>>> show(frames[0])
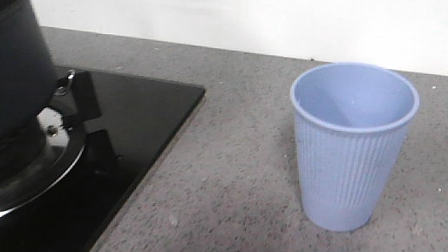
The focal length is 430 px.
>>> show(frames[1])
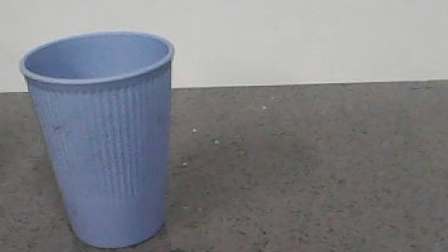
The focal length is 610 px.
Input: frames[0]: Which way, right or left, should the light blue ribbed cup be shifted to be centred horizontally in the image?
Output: left
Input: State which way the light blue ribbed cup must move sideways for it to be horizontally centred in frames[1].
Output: right
